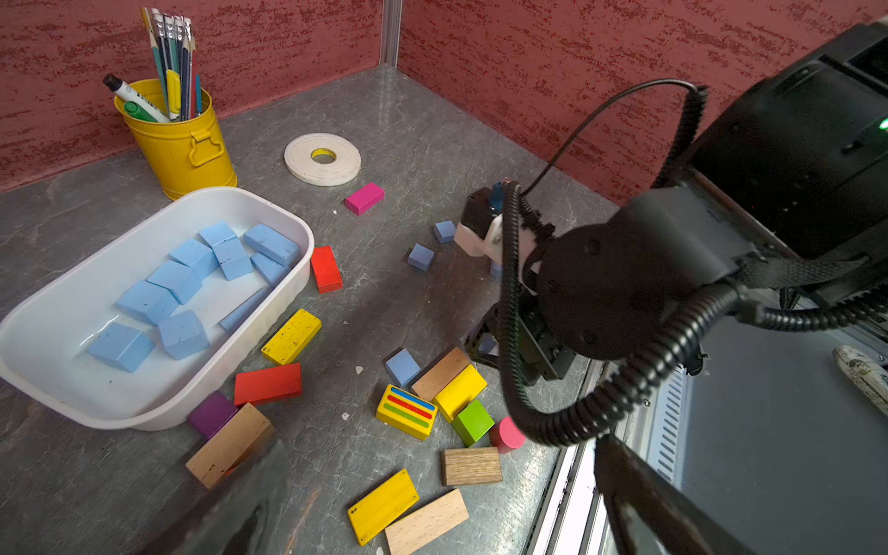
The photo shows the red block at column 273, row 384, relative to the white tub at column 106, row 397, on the right.
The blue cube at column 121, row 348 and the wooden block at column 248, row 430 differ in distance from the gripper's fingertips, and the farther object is the blue cube.
